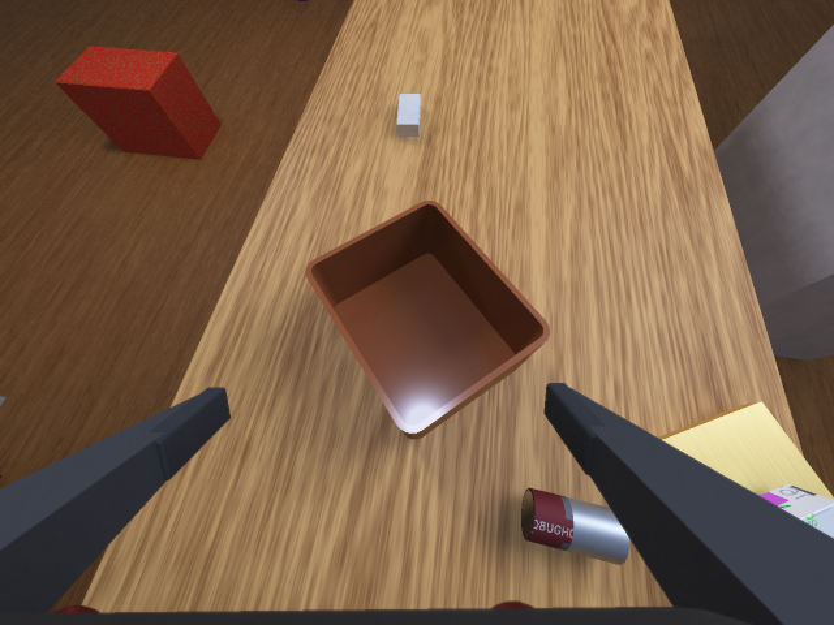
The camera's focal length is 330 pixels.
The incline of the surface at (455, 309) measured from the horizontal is 0 degrees.
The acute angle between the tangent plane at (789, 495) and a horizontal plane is 69 degrees.
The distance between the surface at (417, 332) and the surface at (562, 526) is 17.8 centimeters.
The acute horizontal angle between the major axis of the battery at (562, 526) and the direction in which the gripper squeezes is 13 degrees.
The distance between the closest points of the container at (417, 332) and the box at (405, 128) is 17.6 centimeters.
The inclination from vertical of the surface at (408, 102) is 90 degrees.
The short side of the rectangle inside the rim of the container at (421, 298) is 11.5 centimeters.
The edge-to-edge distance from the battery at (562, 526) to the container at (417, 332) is 7.3 centimeters.
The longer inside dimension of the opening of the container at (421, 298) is 14.1 centimeters.
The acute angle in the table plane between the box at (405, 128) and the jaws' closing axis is 87 degrees.
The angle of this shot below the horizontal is 66 degrees.
